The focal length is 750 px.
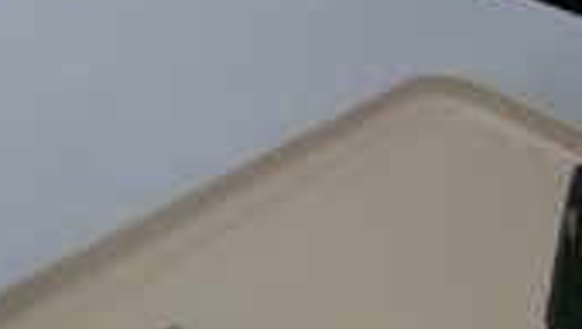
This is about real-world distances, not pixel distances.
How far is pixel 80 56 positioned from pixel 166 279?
6.47 inches

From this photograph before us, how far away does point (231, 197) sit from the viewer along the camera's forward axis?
0.996 feet

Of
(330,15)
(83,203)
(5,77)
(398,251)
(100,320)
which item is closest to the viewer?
(100,320)

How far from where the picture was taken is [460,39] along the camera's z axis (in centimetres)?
49.9

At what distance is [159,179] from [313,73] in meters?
0.140

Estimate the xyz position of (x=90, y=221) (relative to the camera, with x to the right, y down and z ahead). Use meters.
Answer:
(-0.076, 0.022, 0.275)

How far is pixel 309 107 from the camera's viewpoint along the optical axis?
385 millimetres

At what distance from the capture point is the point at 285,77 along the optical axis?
16.01 inches

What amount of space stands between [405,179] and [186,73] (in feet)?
0.400

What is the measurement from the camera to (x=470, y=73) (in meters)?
0.460

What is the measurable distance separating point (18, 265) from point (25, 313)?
2.5 centimetres

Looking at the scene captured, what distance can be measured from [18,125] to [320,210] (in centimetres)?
13.4

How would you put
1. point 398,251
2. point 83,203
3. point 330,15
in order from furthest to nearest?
point 330,15, point 398,251, point 83,203

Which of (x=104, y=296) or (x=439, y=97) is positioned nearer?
(x=104, y=296)

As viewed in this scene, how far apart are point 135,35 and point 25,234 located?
17.5cm

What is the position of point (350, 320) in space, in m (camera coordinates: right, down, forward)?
(0.019, 0.053, 0.267)

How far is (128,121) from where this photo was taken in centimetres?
33.6

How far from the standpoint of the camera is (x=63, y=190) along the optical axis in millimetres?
284

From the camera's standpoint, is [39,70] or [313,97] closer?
[39,70]

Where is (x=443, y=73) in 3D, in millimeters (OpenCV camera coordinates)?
(78, -49, 422)

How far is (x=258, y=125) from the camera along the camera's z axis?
0.359 m

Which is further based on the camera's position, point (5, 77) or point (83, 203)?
point (5, 77)

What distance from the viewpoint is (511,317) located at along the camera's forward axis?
0.953ft
